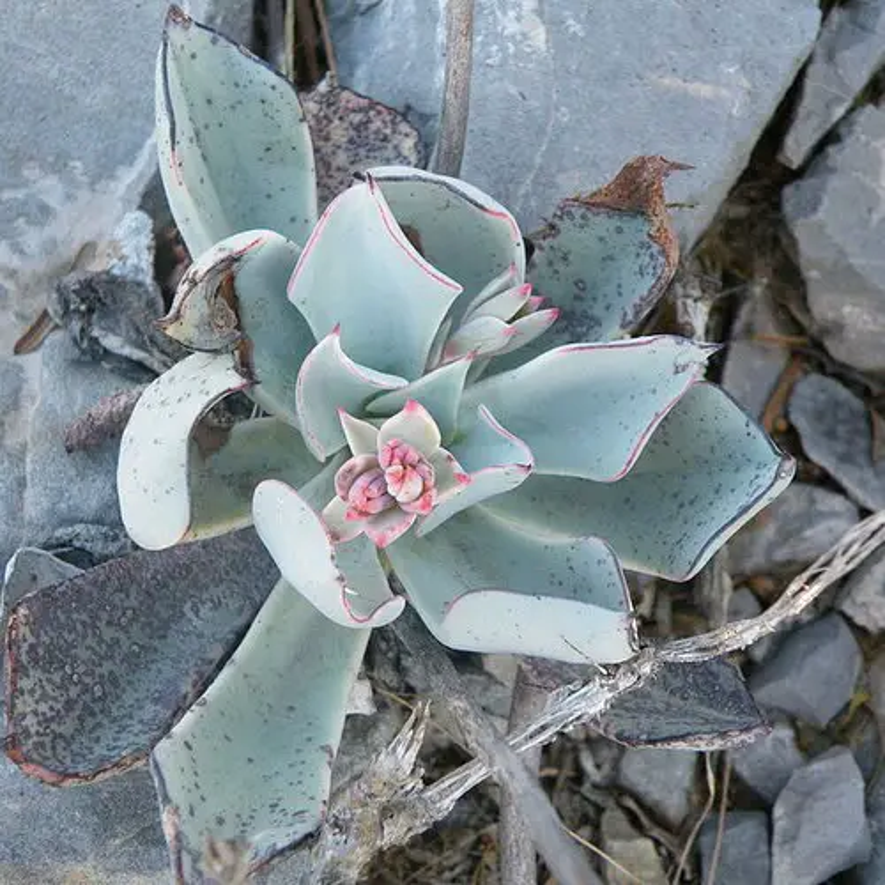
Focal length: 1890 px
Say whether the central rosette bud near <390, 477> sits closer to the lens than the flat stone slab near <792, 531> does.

Yep.

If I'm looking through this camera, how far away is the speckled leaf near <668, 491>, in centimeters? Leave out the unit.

46.6

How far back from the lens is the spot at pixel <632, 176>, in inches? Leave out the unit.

18.0

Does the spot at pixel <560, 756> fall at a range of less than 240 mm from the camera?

Nope.

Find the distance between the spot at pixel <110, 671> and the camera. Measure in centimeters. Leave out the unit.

45.3

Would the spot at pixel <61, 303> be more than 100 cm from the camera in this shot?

Nope.

